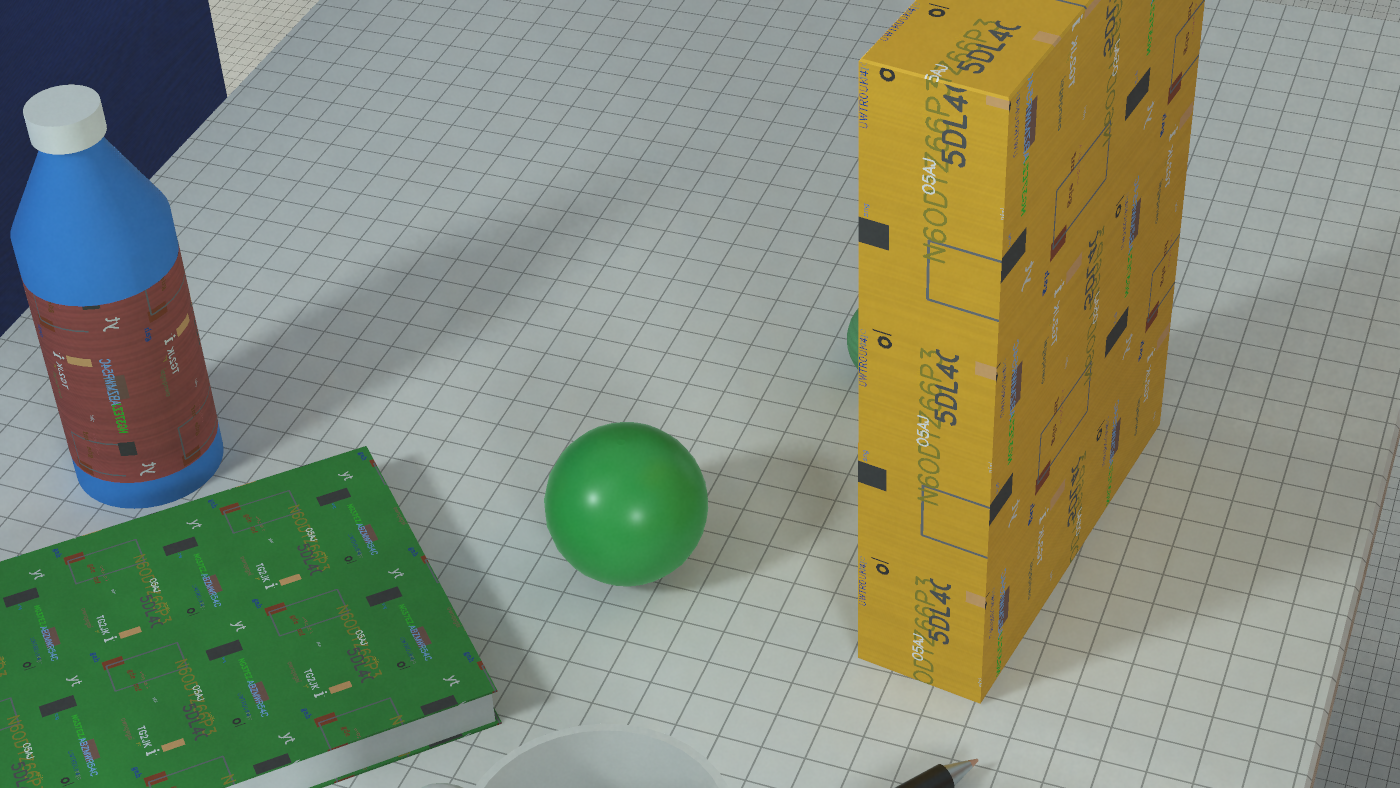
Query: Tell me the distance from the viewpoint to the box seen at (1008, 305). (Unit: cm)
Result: 82.1 centimetres
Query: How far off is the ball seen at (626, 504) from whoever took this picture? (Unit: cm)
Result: 95.3 centimetres
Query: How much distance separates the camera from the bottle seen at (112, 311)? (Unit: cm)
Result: 97.9 centimetres
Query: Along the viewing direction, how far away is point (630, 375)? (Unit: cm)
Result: 110.2 centimetres
